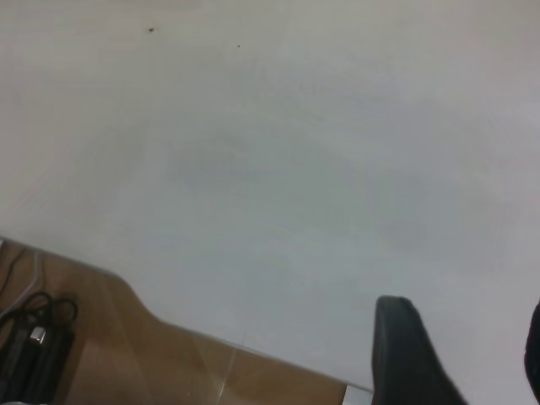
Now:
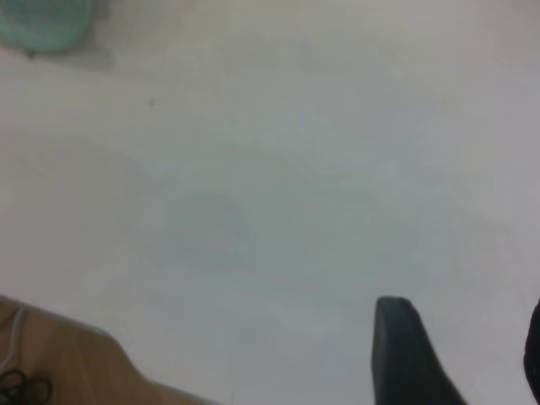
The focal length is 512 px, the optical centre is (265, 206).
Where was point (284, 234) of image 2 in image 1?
[295, 173]
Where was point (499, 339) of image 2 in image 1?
[515, 278]
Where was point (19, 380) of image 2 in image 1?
[46, 302]
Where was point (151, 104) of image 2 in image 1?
[151, 31]
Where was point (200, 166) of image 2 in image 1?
[205, 100]
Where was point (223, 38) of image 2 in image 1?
out of view
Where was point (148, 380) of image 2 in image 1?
[160, 321]
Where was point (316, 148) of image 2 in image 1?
[329, 77]
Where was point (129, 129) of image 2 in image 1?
[129, 60]
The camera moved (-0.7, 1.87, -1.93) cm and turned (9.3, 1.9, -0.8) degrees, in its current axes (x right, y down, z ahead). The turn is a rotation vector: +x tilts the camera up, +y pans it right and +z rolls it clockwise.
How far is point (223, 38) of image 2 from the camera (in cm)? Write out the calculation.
Same point in image 1: out of view, so can't triangulate
Depth by eye ≈ 61.2 cm
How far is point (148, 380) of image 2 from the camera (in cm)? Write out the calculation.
Same point in image 1: (160, 321)
Lens distortion: small
With the camera's turn undone = (160, 321) rotated by (-9.3, -1.9, 0.8) degrees = (134, 412)
Parallax in y = 412 - 380 = 32 px
Pixels from centre = 412 - 206 = 206 px
Depth = (focal length * move down - pixels from centre * move ahead) / parallax = (512 * 1.87 - 206 * (-1.93)) / 32 = (957.44 - (-397.58)) / 32 = 1355.02 / 32 = 42.3 cm
